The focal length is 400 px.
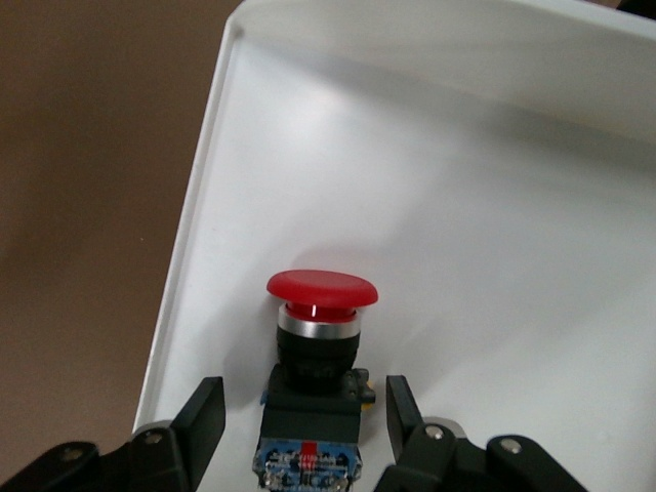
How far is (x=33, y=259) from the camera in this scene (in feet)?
0.971

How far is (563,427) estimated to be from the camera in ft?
0.567

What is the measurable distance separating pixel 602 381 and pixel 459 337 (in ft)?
0.226

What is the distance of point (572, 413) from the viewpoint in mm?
173

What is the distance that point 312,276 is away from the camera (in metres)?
0.148

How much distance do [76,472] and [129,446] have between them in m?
0.014

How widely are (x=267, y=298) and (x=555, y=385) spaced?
130 millimetres

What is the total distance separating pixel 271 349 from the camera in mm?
163

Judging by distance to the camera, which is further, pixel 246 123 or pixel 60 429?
pixel 60 429

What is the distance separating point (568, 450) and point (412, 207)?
0.423 ft

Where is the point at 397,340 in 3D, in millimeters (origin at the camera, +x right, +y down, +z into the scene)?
(28, 39, 165)

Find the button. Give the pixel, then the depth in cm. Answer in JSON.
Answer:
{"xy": [321, 289], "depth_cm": 13.0}

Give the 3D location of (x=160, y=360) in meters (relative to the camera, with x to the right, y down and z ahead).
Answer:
(-0.069, 0.046, 0.160)

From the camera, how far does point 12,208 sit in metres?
0.293

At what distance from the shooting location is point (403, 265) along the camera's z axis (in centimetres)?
16.3

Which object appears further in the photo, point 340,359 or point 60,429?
point 60,429

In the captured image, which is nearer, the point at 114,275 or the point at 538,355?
the point at 538,355

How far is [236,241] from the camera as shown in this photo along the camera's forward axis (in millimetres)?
158
